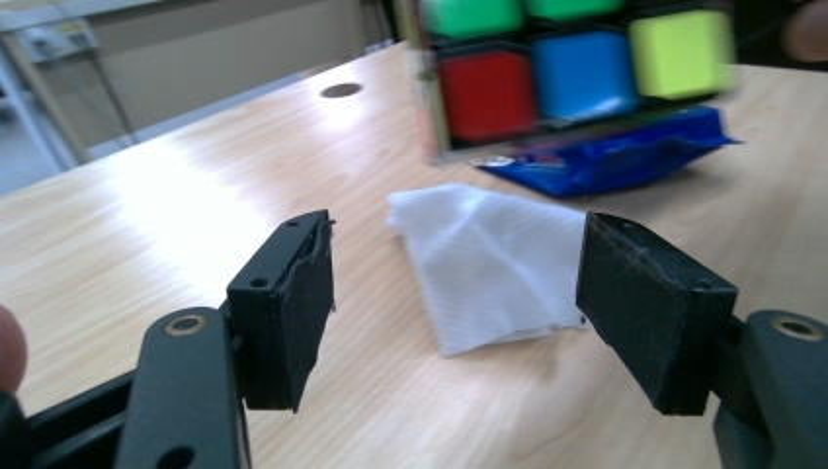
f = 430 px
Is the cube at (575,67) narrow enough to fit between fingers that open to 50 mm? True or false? True.
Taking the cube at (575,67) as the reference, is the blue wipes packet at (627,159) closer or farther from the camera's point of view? farther
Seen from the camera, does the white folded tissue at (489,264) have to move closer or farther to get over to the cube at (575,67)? closer
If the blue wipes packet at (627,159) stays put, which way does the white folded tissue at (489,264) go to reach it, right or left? right
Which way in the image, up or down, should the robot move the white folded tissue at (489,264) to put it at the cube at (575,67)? up
